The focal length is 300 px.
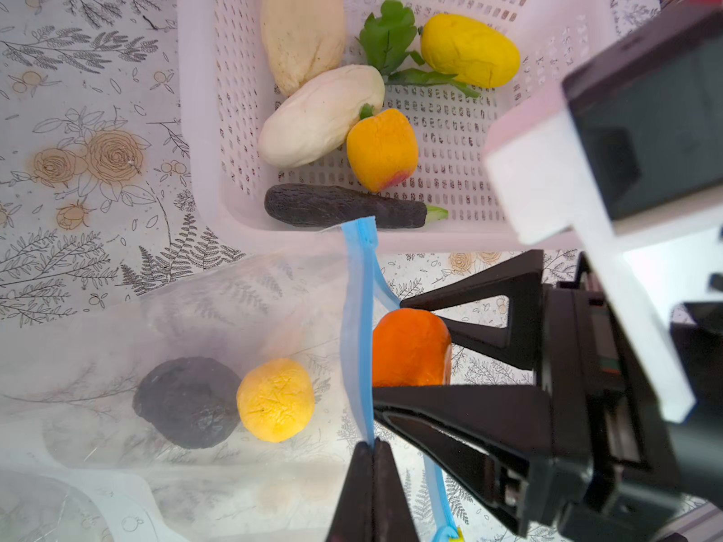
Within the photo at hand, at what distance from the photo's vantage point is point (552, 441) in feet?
0.26

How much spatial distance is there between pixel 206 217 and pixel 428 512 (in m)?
0.32

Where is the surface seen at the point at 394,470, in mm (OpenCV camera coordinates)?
(9, 49, 77)

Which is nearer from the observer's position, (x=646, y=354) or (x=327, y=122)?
(x=646, y=354)

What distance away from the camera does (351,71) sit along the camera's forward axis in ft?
0.89

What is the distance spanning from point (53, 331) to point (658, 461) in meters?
0.36

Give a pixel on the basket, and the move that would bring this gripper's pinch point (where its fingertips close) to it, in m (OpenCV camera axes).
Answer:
(205, 141), offset (-0.094, -0.126, 0.095)

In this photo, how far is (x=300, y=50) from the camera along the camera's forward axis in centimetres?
26.0

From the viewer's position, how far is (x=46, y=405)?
237mm

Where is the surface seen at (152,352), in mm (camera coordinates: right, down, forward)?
(-172, 64, 257)

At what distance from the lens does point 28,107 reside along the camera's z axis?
10.10 inches

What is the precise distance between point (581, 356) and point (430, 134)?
11.59 inches

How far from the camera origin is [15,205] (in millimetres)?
247

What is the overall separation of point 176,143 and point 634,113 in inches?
12.53

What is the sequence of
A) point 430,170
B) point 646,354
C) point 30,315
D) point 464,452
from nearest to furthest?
point 646,354
point 464,452
point 30,315
point 430,170

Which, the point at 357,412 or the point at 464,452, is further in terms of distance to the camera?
the point at 464,452

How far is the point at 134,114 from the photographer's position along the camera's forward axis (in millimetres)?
275

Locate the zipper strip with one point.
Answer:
[354,304]

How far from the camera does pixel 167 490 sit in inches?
9.77
